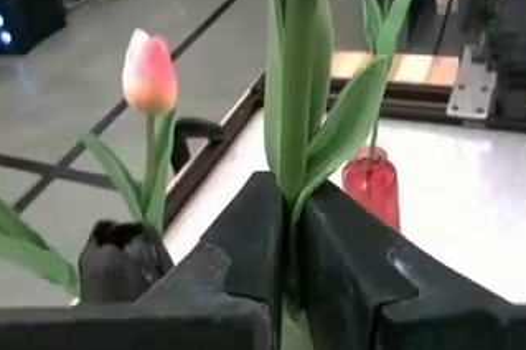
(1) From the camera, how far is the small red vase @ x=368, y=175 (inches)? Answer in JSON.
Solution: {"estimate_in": 19.0}
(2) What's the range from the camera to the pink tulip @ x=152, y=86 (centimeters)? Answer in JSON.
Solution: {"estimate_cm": 29.8}
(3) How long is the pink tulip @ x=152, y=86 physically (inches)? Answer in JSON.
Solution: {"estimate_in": 1.7}
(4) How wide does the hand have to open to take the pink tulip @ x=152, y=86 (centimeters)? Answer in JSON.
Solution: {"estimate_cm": 2.7}
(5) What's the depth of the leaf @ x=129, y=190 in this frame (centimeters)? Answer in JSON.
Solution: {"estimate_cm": 33.9}
